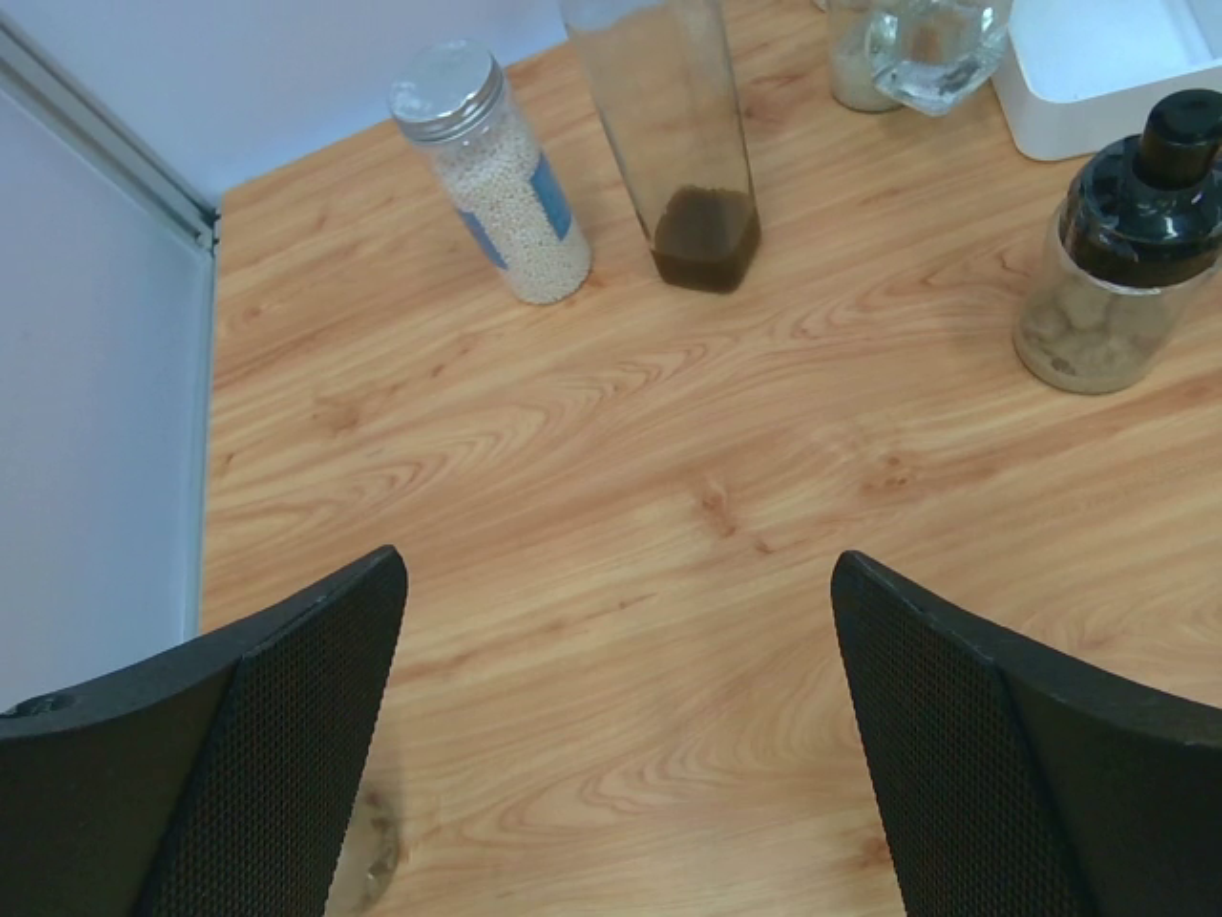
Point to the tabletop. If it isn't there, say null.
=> [632, 478]
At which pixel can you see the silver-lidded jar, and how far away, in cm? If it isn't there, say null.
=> [489, 176], 38.5 centimeters
